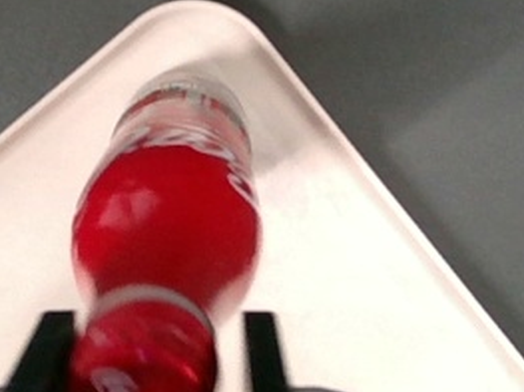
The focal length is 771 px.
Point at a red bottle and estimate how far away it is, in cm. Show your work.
Pixel: (170, 211)
Edge pixels: (76, 279), (248, 284)
Apparent size = √((248 - 76)² + (284 - 279)²) = 172 px
Physical size ≈ 3.8 cm
Distance = focal length × physical size / apparent size = 771 × 3.8 / 172 = 17.0 cm
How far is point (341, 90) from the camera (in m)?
0.297
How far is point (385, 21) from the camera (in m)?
0.291
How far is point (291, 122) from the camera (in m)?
0.299
